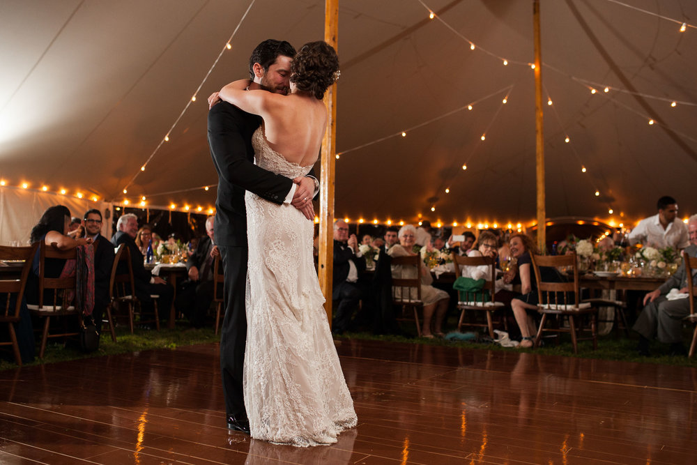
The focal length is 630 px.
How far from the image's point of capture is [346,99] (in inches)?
387

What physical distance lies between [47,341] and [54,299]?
70 centimetres

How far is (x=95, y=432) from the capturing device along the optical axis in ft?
7.91

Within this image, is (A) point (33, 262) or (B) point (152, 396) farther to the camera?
(A) point (33, 262)

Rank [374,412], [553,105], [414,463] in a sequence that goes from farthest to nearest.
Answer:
[553,105]
[374,412]
[414,463]

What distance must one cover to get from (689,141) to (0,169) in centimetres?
1070

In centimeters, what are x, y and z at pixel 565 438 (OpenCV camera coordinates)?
(85, 81, 246)

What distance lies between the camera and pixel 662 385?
373 centimetres

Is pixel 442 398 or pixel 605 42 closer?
pixel 442 398

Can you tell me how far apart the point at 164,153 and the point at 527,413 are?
25.7 ft

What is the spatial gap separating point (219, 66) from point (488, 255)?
428 cm

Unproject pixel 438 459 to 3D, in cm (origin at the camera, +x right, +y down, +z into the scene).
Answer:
(31, 77, 215)

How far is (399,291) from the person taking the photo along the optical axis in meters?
6.49

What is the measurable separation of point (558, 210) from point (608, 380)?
1069 cm

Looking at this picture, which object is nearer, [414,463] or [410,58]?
[414,463]

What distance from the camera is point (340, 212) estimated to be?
13.2 m

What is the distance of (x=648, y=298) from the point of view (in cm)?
540

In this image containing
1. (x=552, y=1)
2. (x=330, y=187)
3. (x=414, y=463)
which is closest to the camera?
(x=414, y=463)

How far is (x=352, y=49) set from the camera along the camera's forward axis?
8.80m

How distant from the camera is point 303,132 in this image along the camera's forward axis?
8.01 feet

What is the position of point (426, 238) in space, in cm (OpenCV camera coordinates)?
(135, 10, 1090)

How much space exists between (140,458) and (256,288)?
0.71m

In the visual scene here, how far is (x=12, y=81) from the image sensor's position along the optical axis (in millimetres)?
6953
